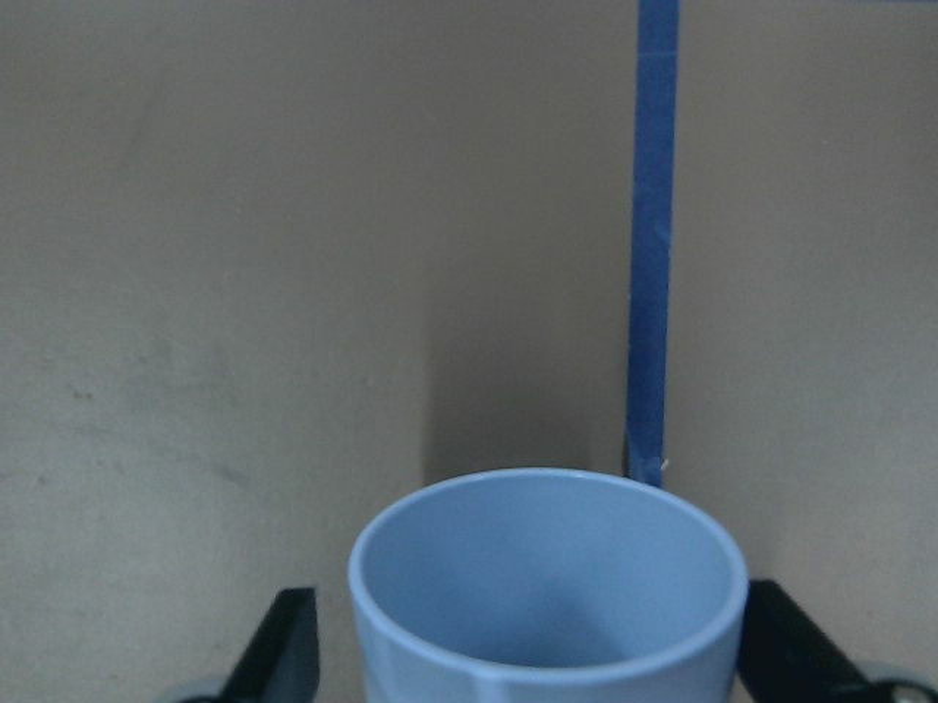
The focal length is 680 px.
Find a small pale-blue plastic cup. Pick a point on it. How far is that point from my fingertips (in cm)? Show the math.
Where the fingertips would meet: at (522, 596), depth: about 16.0 cm
Small pale-blue plastic cup: at (506, 585), depth: about 16.9 cm
Forward = object depth - fingertip depth = 16.9 - 16.0 = 0.9 cm
Right of the fingertips: about -0.3 cm
Down from the fingertips: about 0.0 cm
Total distance = sqrt(forward^2 + right^2 + down^2) = sqrt(0.9^2 + (-0.3)^2 + 0.0^2) = 0.9 cm
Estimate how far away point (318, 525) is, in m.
0.178
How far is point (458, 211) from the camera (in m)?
0.167
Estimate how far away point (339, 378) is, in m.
0.172
